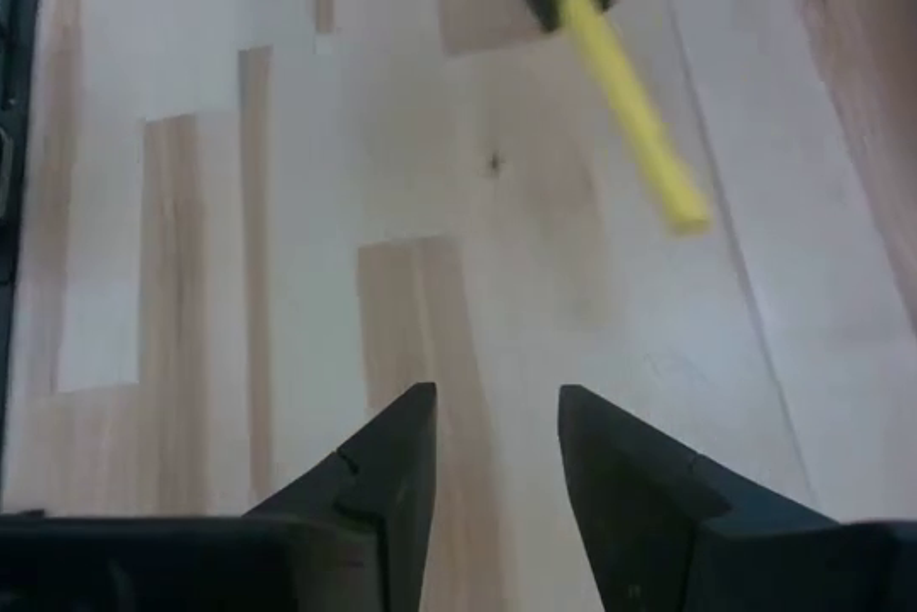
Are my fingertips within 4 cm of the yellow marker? no
